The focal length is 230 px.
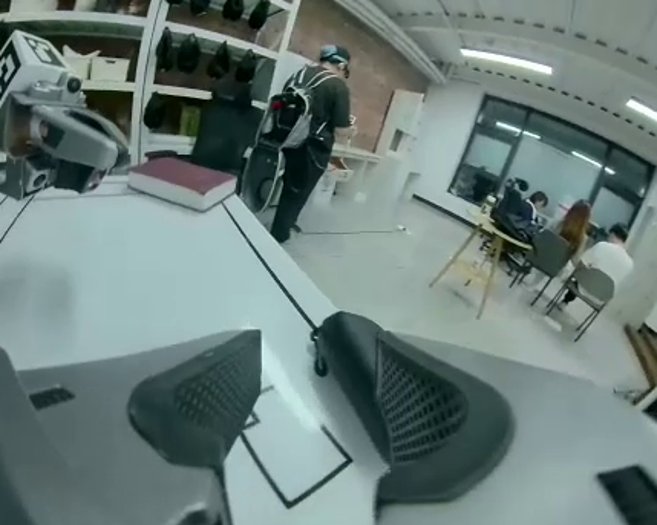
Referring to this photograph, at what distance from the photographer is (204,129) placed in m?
1.31

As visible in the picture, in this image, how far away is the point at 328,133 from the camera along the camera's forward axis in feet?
4.28

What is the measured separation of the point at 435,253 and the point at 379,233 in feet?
2.40

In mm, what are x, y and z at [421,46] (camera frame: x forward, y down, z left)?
(2832, -3718, -1721)

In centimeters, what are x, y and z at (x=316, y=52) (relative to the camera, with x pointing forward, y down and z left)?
(204.1, -245.6, 13.3)

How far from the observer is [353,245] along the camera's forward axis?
225.3 cm

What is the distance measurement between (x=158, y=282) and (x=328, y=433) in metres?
0.26

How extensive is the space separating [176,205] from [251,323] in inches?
12.90

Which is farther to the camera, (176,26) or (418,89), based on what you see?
(418,89)

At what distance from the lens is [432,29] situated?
1.99 metres

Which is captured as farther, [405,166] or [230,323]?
[405,166]

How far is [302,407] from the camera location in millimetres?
205

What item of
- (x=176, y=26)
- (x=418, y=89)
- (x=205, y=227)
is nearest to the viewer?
(x=205, y=227)

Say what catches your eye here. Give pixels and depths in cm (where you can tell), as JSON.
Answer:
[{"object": "small black-lined rectangle", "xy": [294, 459]}, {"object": "booklet", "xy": [189, 184], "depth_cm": 41.4}]

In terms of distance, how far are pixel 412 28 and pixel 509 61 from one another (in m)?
1.41

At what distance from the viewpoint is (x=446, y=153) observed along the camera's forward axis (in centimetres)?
416.2

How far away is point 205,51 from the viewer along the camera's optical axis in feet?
3.78

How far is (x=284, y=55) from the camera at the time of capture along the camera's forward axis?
1371mm
